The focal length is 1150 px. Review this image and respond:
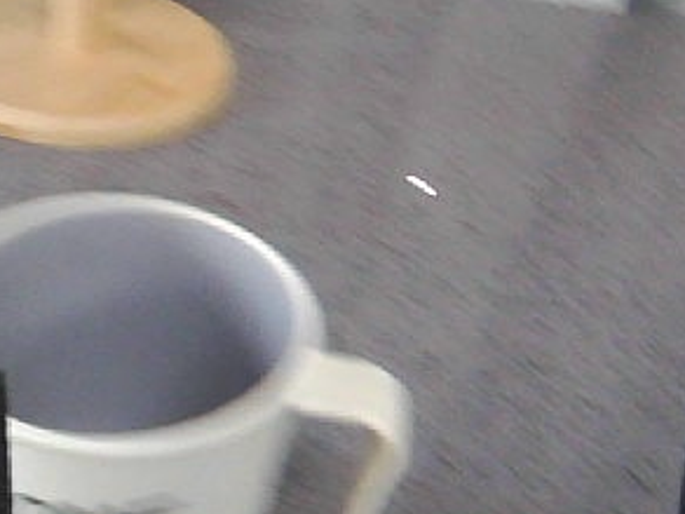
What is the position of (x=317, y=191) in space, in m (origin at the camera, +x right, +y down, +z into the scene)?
(-0.010, -0.027, 0.466)

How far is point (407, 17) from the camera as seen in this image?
60.4cm

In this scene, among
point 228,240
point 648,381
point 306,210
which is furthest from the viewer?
point 306,210

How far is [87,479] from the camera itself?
0.731 ft

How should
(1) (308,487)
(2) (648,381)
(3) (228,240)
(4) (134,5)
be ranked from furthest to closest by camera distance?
1. (4) (134,5)
2. (2) (648,381)
3. (1) (308,487)
4. (3) (228,240)

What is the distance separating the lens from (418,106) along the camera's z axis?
53.3 cm

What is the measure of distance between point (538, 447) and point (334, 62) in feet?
0.797

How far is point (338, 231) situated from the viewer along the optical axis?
0.447m

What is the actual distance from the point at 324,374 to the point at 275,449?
0.019 m

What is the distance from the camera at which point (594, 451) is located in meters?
0.379

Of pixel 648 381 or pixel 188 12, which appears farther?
pixel 188 12

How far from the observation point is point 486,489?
35.9cm

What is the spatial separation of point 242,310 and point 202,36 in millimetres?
275

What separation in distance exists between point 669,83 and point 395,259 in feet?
0.769

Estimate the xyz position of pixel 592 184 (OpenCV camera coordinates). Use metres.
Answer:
(0.110, -0.032, 0.507)

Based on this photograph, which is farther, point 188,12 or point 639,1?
point 639,1

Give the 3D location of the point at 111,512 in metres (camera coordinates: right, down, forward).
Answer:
(-0.045, 0.049, 0.230)

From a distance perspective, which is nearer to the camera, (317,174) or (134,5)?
(317,174)

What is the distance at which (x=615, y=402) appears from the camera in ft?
1.311

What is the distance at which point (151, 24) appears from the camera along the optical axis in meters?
0.525

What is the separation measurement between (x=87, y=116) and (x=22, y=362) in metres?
0.197

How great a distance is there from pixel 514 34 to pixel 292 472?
1.104 ft

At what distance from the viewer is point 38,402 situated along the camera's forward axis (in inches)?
11.54
